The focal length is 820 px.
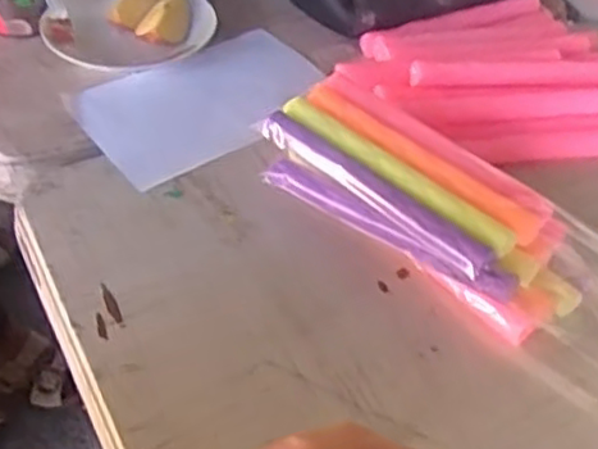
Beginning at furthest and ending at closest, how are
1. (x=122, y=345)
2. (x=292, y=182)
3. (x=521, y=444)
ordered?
1. (x=292, y=182)
2. (x=122, y=345)
3. (x=521, y=444)

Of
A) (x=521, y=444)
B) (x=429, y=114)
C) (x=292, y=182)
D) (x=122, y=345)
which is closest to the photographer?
(x=521, y=444)

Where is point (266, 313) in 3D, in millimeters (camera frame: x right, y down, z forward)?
(-21, 57, 529)

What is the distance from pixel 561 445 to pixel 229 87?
0.405 metres

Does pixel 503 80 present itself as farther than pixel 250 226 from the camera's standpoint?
Yes

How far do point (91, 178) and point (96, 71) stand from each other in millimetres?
109

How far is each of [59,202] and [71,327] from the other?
0.374 ft

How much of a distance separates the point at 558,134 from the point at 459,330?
8.67 inches

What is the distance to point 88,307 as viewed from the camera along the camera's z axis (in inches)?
21.10

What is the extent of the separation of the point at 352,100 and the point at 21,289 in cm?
100.0

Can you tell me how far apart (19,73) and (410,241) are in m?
0.377

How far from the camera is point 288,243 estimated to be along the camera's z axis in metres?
0.583

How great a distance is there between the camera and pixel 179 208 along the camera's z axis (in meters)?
0.598

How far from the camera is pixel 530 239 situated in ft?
1.741

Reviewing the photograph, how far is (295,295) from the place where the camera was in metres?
0.543

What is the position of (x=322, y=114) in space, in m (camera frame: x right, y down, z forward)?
(0.017, -0.080, 0.600)

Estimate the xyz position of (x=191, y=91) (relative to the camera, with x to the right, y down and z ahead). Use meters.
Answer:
(-0.092, -0.113, 0.704)

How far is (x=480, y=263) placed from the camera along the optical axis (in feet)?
1.637

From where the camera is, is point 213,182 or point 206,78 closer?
point 213,182

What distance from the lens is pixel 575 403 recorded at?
1.598 ft

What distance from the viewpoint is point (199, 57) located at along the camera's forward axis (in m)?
0.710

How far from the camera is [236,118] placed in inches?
27.80
